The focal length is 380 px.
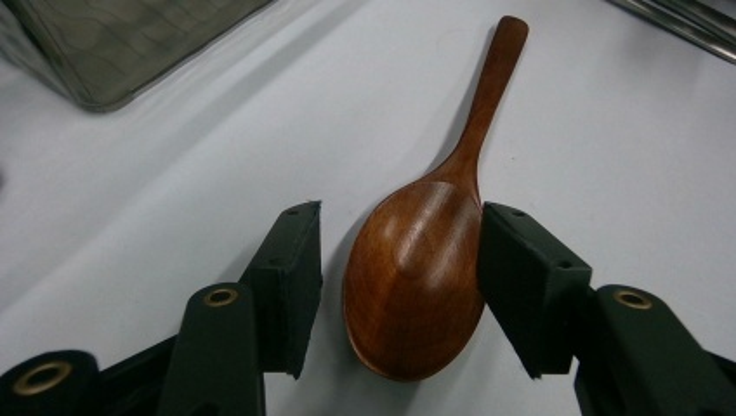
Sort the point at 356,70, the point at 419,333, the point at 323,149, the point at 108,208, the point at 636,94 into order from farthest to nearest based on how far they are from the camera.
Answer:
the point at 636,94 > the point at 356,70 > the point at 323,149 > the point at 108,208 > the point at 419,333

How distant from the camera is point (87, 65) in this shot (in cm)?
11.5

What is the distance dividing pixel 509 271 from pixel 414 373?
40mm

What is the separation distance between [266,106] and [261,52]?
30mm

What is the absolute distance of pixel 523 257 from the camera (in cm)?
7.5

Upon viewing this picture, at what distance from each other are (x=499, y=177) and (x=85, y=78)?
14.6 centimetres

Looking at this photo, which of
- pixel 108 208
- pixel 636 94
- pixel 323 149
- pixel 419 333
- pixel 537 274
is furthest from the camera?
pixel 636 94

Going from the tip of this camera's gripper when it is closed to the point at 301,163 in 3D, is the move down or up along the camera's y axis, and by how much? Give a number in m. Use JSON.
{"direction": "up", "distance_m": 0.023}

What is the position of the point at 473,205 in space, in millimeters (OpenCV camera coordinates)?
(31, -1, 112)

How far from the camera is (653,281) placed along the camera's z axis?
0.135 metres

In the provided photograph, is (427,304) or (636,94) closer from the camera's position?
(427,304)

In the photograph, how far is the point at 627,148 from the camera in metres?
0.167

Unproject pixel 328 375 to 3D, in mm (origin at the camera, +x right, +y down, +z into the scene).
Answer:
(-11, 46, 103)

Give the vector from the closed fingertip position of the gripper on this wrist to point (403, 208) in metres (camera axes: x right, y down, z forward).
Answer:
(0.000, -0.007, -0.009)

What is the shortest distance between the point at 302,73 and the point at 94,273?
103 mm

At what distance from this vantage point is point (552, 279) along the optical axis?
6.7 centimetres

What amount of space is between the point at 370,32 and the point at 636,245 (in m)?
0.144

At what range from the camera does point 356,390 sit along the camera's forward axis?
103 mm

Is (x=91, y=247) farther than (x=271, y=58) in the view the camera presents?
No

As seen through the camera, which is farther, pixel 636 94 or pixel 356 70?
pixel 636 94

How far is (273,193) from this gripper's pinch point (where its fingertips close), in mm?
46

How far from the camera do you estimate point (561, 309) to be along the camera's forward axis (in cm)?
6.8

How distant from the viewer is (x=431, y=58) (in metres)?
0.175

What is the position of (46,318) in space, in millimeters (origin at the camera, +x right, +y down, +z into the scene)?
(-85, 29, 99)

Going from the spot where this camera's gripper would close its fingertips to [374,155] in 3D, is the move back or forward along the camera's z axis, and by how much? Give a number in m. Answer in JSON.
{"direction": "forward", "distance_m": 0.029}

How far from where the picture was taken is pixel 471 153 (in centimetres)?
13.7

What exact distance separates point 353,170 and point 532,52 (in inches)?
4.79
